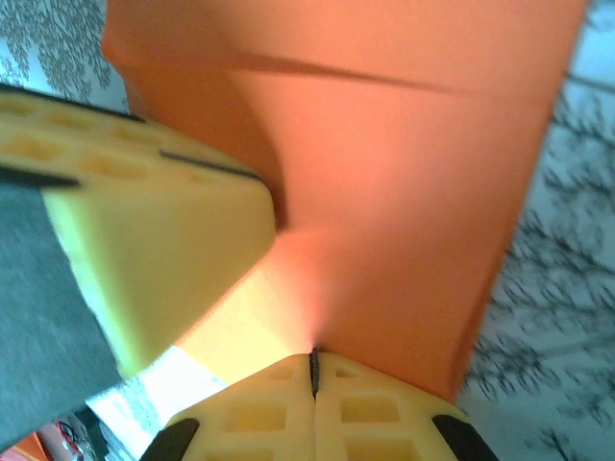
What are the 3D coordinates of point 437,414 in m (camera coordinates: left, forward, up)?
(-0.021, 0.062, -0.031)

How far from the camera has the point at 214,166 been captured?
0.246 ft

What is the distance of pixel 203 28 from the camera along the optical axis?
0.07 meters

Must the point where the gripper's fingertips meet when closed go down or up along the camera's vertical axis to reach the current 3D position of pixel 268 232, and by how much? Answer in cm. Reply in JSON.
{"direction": "up", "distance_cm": 3.5}

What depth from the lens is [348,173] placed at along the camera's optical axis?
0.220 ft

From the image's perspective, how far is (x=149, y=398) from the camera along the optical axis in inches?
7.69

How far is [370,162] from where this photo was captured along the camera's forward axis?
2.50 inches

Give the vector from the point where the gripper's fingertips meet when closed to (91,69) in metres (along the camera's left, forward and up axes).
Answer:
(0.064, 0.014, 0.082)

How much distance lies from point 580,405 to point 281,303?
61 millimetres

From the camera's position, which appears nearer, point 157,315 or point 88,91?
point 157,315

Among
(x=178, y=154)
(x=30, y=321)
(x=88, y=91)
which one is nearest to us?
(x=30, y=321)

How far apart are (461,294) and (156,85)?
8.2cm

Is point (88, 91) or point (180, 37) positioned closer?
point (180, 37)

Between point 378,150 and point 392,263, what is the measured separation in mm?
21

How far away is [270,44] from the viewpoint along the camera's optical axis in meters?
0.07

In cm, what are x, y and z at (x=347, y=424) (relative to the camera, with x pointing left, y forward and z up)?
(-0.6, 6.0, -3.1)

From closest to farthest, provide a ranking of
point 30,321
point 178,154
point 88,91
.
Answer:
point 30,321 → point 178,154 → point 88,91

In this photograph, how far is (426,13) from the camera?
5.0cm

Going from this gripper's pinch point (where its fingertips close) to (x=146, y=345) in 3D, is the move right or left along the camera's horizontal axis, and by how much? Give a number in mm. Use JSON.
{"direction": "left", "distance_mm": 28}

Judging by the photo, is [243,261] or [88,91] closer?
[243,261]

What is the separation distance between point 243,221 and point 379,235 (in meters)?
0.03

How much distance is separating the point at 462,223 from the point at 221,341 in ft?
0.29

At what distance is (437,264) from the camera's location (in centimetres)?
6.3

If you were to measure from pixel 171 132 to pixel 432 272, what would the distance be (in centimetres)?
6.6

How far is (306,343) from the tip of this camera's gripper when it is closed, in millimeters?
8

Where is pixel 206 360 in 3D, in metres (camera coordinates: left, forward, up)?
(0.037, 0.133, -0.046)

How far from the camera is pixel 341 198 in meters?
0.07
